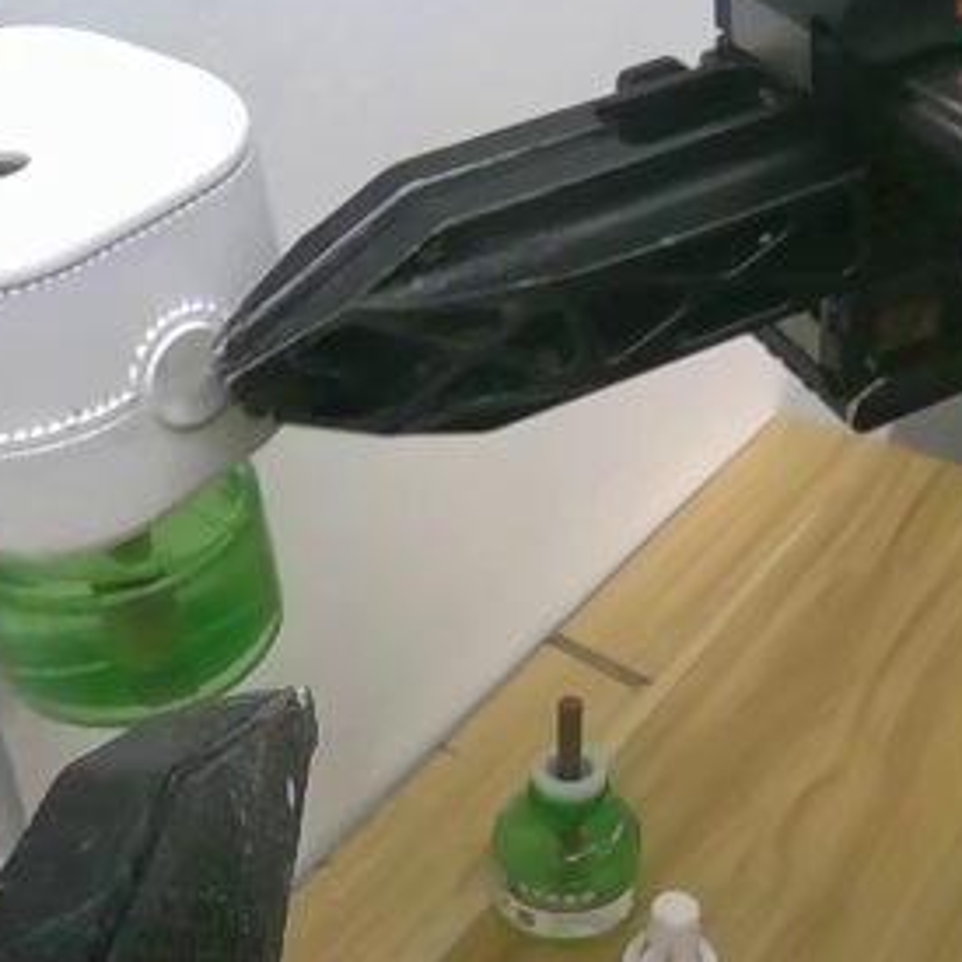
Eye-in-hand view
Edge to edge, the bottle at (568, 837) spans 4.0 centimetres.
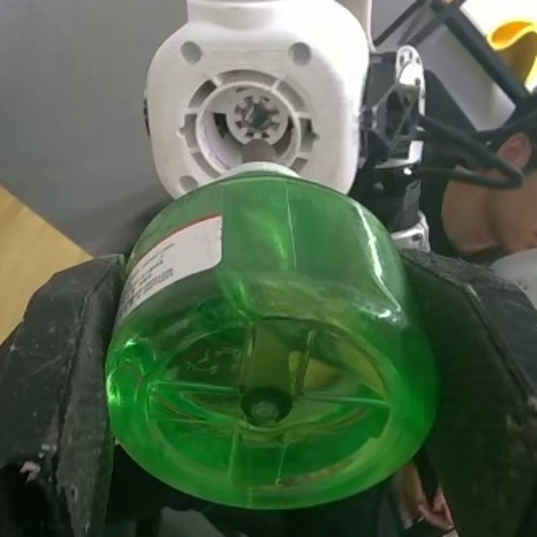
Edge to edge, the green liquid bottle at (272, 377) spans 3.8 centimetres.
